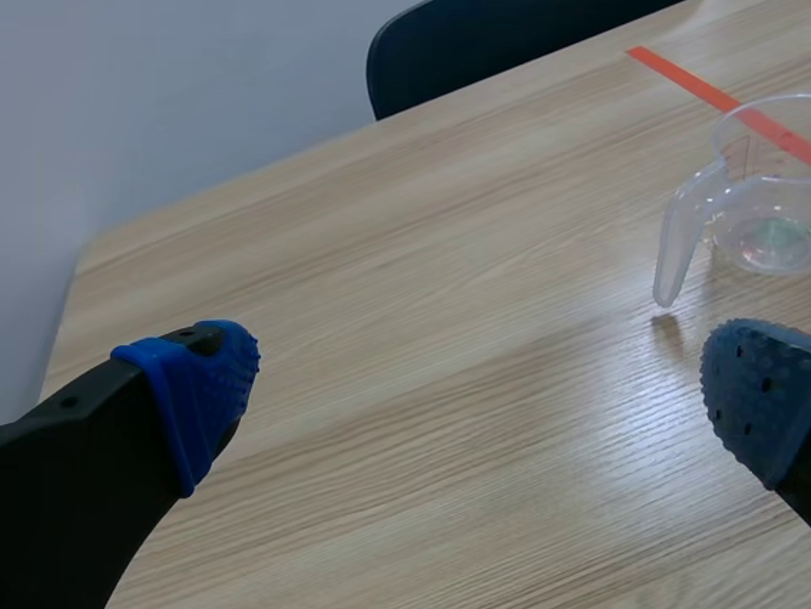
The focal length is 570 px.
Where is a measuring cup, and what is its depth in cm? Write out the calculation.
Location: (798, 156)
Endpoints: (746, 104), (788, 273)
Apparent span = sqrt((788 - 746)^2 + (273 - 104)^2) = 174 px
True span: about 11.3 cm
Distance = focal length * true span / apparent span = 570 * 11.3 / 174 = 37.0 cm
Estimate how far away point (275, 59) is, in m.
0.820
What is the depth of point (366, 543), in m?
0.329
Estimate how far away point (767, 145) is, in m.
0.370
